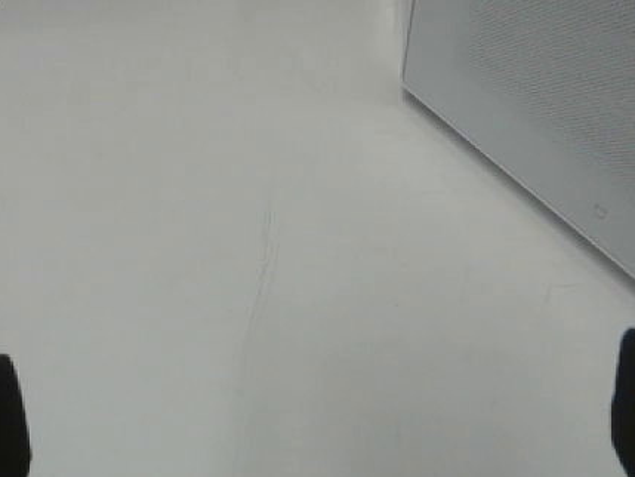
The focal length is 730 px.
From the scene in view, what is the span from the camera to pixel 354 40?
61.0 centimetres

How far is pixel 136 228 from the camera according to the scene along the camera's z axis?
48.0 centimetres

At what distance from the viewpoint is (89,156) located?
52.4 cm

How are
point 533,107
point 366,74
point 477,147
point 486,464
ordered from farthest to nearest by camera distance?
point 366,74, point 477,147, point 533,107, point 486,464

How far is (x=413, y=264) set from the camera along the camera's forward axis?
459mm

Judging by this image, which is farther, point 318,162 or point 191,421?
point 318,162

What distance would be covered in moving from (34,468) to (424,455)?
198 millimetres

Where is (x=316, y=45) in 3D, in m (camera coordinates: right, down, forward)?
(-0.001, -0.161, 0.606)

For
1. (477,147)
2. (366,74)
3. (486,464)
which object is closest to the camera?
(486,464)

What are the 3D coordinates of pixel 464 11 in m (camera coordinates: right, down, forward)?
(0.095, -0.147, 0.468)

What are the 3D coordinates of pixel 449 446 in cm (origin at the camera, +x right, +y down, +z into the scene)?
(6.8, 10.8, 38.4)

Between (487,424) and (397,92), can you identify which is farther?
(397,92)

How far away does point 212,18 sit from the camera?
0.633 meters

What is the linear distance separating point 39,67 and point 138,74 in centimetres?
8.2

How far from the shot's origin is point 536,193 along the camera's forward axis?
472 mm

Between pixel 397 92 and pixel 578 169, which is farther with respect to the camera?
pixel 397 92

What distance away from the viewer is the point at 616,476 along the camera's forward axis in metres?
0.374

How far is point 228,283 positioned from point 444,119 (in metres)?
0.203

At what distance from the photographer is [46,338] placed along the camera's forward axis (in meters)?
0.428

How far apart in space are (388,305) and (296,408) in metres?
0.085

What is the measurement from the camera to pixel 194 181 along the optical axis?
1.663 ft

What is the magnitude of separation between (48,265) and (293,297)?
15.6 cm

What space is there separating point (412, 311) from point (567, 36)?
177 mm
